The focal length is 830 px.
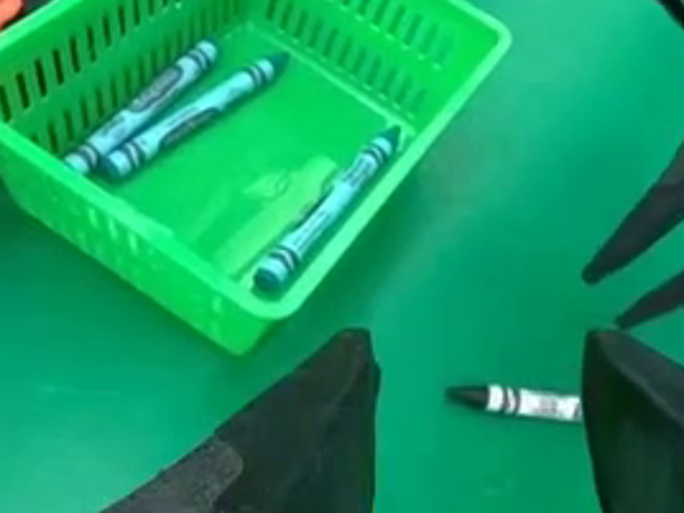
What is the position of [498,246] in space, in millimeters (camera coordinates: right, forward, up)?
(60, 314, 4)

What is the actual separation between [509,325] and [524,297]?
0.015m

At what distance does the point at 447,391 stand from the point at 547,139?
0.135m

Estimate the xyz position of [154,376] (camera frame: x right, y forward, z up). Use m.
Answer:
(-0.056, 0.255, -0.036)

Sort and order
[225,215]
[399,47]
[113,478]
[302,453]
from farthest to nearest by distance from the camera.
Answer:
1. [399,47]
2. [225,215]
3. [113,478]
4. [302,453]

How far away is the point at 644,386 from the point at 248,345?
0.576 ft

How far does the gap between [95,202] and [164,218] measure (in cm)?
6.7

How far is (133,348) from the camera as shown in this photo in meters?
0.259

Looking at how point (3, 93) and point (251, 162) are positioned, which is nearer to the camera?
point (3, 93)

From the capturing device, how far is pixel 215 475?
6.9 cm

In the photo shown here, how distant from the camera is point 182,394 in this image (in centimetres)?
25.4

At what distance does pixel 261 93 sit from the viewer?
1.052 ft

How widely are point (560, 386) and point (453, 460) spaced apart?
51 millimetres

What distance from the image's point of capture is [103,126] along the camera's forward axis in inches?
11.11

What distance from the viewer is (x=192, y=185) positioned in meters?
0.290

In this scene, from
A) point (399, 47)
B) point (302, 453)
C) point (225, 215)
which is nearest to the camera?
point (302, 453)

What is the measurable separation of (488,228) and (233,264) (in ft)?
0.333

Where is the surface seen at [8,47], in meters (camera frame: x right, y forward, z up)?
(-0.091, 0.230, 0.057)

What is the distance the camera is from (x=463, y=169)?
330 millimetres

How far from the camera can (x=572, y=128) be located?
360 mm

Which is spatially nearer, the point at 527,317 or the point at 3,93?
the point at 3,93

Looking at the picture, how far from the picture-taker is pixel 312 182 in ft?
0.995
